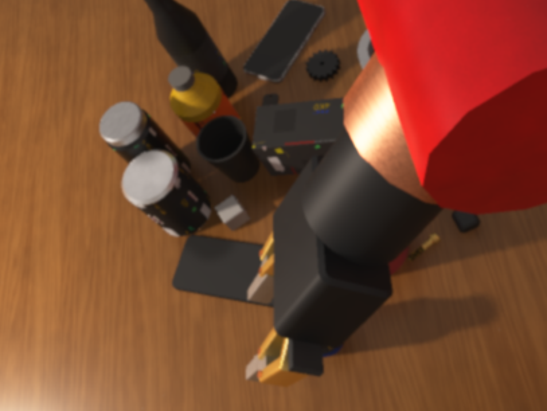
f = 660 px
distance from camera to the bottle at [183, 32] (centimeters)?
82.4 cm
depth from camera for the point at [200, 257]
Use centimeters.
84.5 cm
How do the point at [449, 12] and the cup at [226, 141] compare, which is closer to the camera?
The point at [449, 12]
Please compute the straight-line distance between the point at [449, 12] and the box at [296, 133]. Use centimeters.
56.8 cm
What's the range from the camera to the point at [151, 192] (centimeters)?
78.4 cm
Which of the point at [225, 30] or the jar at [137, 133] is the shorter distance from the camera?
The jar at [137, 133]
The box at [296, 133] — depth (centimeters)?
79.5 cm
the camera and the point at [207, 110] less than 48 cm apart? (Y/N)
N
